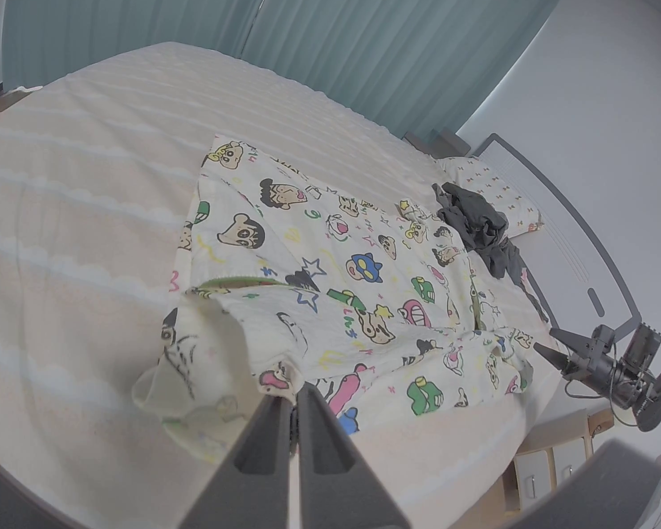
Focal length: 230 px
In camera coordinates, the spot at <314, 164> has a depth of 40.1 cm.
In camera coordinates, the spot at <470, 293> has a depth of 39.0 cm.
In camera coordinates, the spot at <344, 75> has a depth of 116.1 cm.
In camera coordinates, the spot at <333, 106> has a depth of 89.5 cm.
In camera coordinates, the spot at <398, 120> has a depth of 151.6 cm.
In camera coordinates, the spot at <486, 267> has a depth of 62.7 cm.
